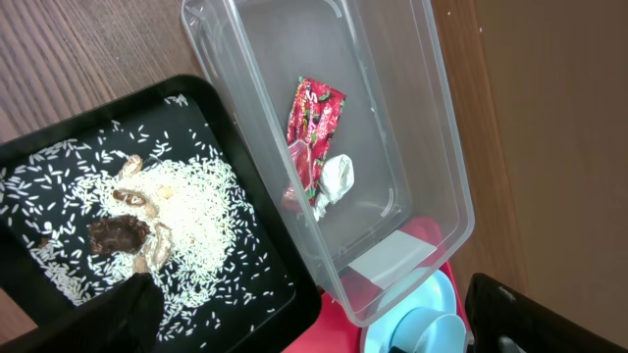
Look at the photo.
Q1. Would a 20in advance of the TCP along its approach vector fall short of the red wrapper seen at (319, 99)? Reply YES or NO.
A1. NO

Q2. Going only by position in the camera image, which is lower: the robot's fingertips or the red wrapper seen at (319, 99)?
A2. the robot's fingertips

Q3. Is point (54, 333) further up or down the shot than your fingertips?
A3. down

